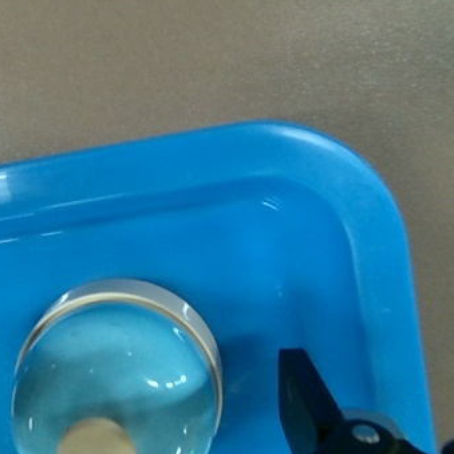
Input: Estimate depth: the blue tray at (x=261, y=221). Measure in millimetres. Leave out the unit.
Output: 158
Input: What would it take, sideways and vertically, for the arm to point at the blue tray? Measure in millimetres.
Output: right by 42, up by 45
